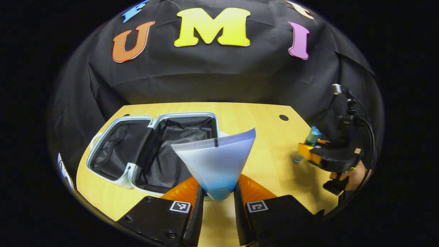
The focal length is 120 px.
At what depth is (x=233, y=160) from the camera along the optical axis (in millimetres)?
73

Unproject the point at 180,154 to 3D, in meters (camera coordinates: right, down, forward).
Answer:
(-0.025, 0.023, 0.067)

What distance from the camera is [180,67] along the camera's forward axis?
0.458m

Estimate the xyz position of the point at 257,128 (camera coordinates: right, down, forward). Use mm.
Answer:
(158, 20, 447)

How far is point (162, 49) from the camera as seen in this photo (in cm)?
38.1

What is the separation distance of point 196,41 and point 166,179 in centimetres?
60.1

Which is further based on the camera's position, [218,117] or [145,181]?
[218,117]

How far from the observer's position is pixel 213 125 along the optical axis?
38.1 centimetres

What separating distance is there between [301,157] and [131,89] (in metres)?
0.902

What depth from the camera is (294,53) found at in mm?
380

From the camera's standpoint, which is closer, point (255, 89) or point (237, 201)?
point (237, 201)

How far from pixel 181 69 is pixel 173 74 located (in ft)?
0.146

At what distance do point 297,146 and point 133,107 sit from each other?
879mm

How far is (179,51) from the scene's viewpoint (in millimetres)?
402

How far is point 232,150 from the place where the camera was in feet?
0.224

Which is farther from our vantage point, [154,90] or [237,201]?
[154,90]

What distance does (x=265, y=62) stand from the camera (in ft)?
1.478
